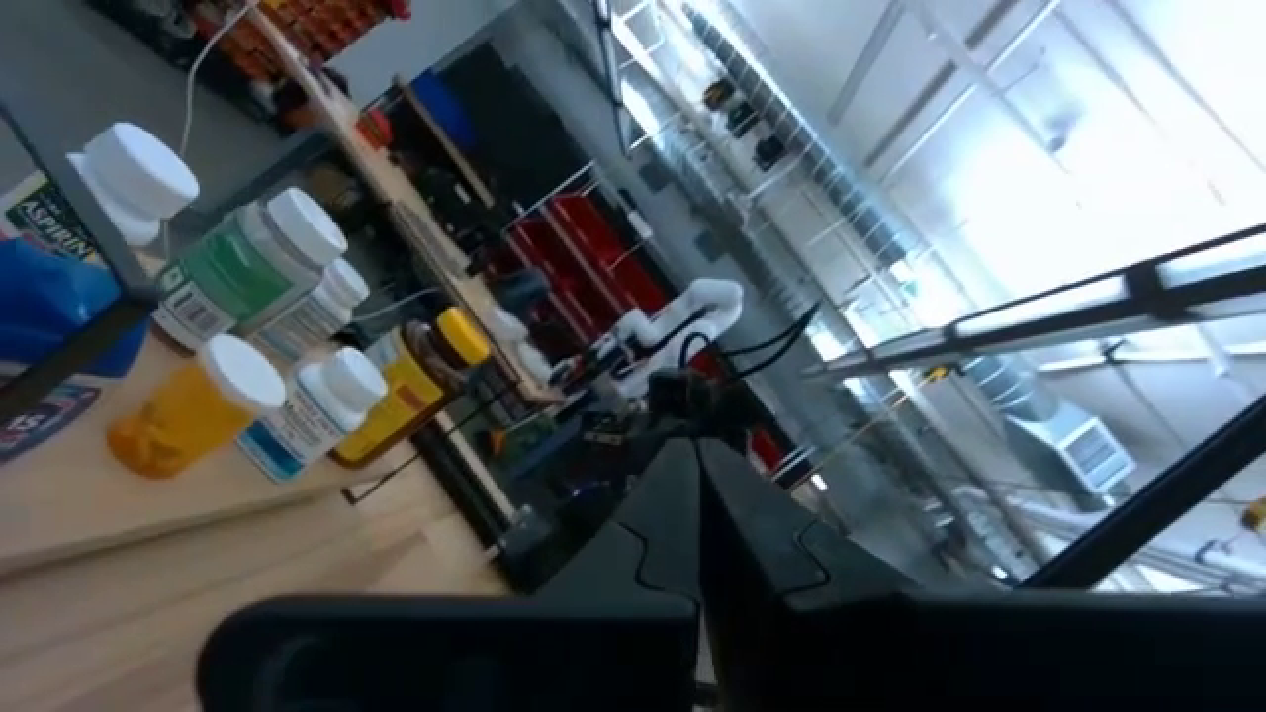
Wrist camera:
Determine the physical width of the white-capped bottle seen at (297, 434). Reply in plain English.
The span of the white-capped bottle seen at (297, 434) from edge to edge is 4.1 cm.
Next: the white cap seen at (309, 228) or the yellow cap seen at (459, 329), which is closer to the camera? Reply in plain English.
Of the white cap seen at (309, 228) and the yellow cap seen at (459, 329), the one in front from the camera's view is the white cap.
Longest side of the white-capped bottle seen at (297, 434) — how long? Reply in plain English.
The true length of the white-capped bottle seen at (297, 434), not its pixel size, is 9.0 cm.
